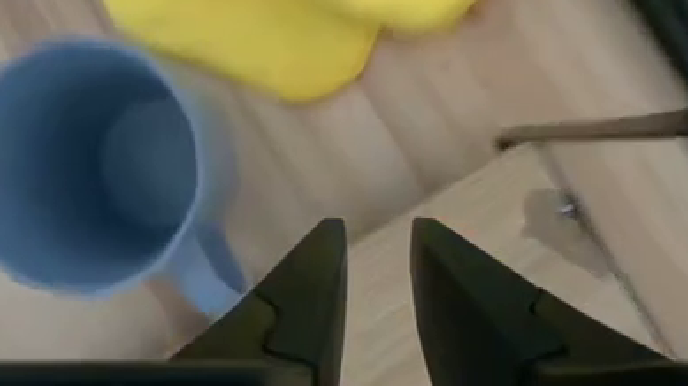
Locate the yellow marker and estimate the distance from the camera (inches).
I can't tell, because I don't see any yellow marker.
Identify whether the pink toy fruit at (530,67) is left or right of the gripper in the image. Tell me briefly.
This photo doesn't show any pink toy fruit.
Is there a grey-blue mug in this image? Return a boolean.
true
